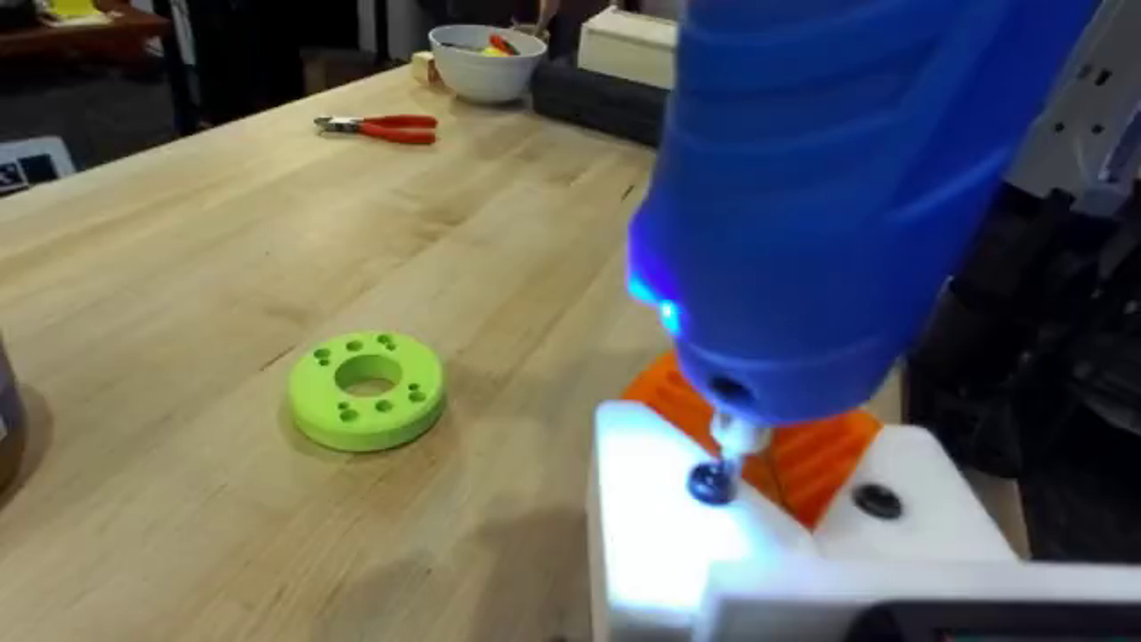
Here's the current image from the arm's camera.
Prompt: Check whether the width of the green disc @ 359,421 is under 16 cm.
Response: yes

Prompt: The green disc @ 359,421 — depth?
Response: 13.9 in

